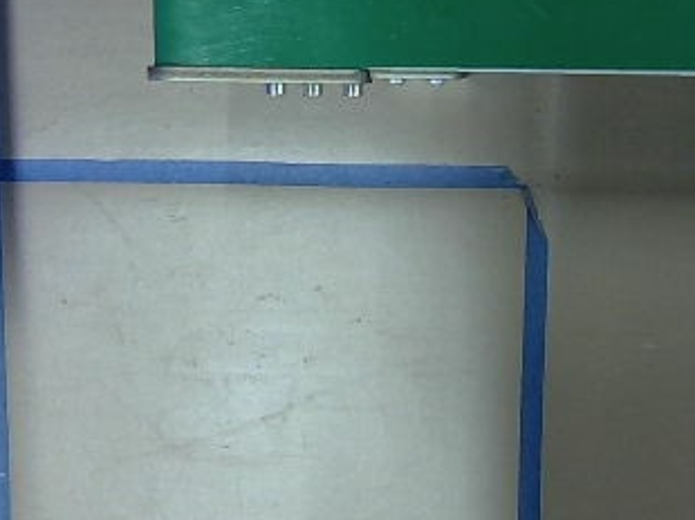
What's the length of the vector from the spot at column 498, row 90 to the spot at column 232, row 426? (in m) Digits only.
0.191

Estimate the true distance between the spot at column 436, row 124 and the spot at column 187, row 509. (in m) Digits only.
0.207

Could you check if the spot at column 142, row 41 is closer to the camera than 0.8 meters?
yes

